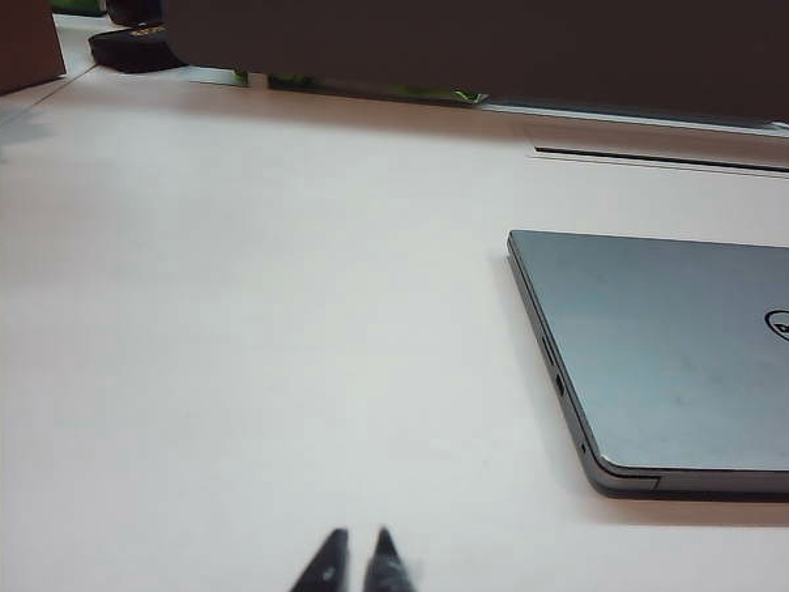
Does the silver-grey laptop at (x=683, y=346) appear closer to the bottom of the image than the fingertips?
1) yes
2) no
2
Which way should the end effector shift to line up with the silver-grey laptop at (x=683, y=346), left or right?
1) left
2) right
2
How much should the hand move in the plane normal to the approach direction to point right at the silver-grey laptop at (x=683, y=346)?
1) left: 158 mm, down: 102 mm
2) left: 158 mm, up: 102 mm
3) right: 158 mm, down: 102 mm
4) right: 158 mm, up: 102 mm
3
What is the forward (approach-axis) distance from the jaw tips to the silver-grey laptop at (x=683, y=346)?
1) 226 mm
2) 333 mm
1
